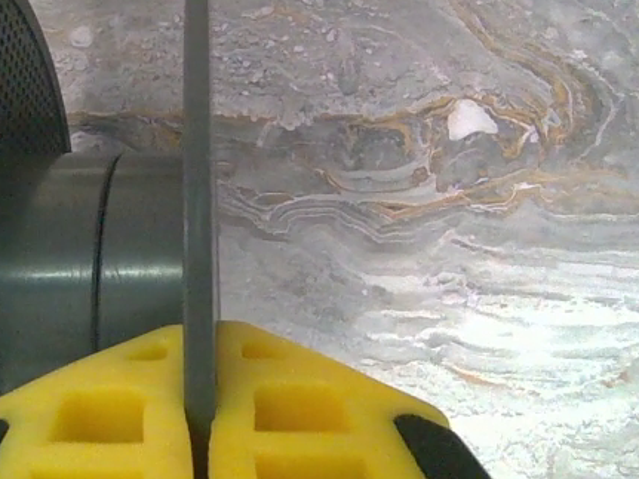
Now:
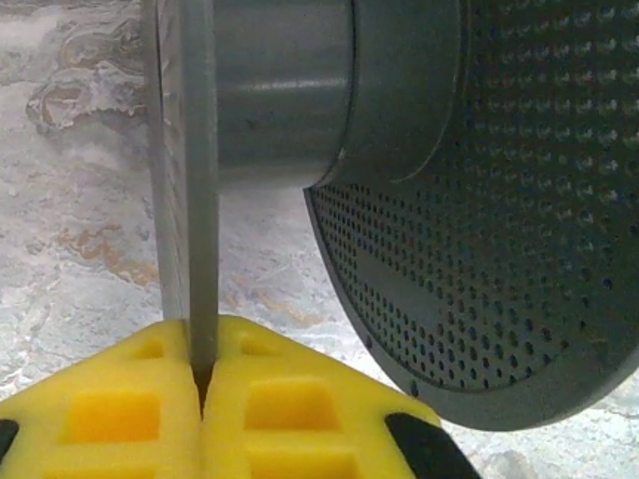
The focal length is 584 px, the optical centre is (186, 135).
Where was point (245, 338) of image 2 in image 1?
on the gripper
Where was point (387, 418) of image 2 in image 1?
on the gripper
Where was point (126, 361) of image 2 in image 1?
on the gripper
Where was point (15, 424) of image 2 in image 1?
on the gripper
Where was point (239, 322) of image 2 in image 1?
on the gripper
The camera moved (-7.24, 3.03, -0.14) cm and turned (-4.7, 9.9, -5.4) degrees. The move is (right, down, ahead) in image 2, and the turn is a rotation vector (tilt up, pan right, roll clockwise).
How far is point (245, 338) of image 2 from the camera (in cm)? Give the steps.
In image 1: it moves with the camera, so can't triangulate
Estimated depth ≈ 8.2 cm
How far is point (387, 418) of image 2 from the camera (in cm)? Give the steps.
In image 1: it moves with the camera, so can't triangulate
Estimated depth ≈ 6.2 cm
